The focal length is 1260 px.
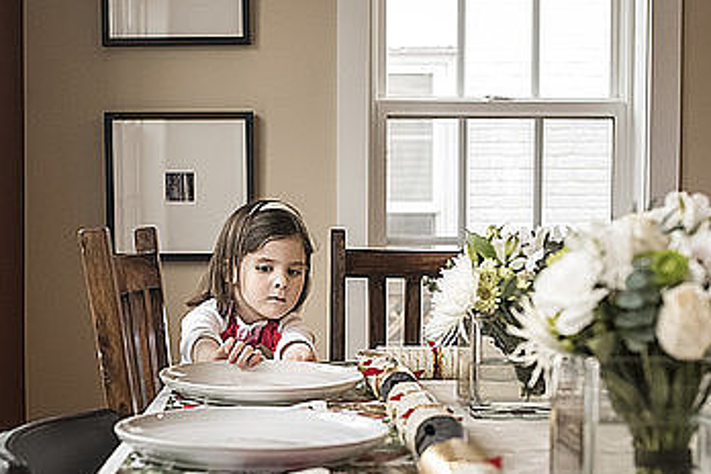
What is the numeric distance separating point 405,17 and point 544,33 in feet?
1.38

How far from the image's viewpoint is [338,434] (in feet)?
4.74

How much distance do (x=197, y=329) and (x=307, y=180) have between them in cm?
123

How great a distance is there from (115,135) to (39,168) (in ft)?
0.81

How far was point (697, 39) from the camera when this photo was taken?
3.78 m

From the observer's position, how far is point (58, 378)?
3643mm

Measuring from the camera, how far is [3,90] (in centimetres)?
341

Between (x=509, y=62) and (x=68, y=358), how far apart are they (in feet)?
5.21

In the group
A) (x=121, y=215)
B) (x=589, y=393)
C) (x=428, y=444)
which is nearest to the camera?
(x=589, y=393)

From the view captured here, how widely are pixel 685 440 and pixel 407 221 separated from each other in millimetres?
2746

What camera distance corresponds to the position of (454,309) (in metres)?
1.65

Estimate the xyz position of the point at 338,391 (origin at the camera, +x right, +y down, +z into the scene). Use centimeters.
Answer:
(-2, 22, 179)

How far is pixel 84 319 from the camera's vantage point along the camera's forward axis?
3.65m

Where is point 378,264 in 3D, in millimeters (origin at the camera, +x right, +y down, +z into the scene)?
(49, 58, 2646)

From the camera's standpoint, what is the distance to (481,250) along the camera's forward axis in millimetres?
1673

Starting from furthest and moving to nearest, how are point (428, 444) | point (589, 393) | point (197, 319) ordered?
point (197, 319) → point (428, 444) → point (589, 393)

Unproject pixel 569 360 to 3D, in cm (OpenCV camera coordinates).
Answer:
(19, 11, 116)

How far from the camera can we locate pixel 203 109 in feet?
12.0

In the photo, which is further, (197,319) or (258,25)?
(258,25)

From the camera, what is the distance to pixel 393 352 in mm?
2189

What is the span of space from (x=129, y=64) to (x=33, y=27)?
0.98 feet

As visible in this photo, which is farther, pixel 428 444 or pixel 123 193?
pixel 123 193

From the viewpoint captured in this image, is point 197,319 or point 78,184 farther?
point 78,184
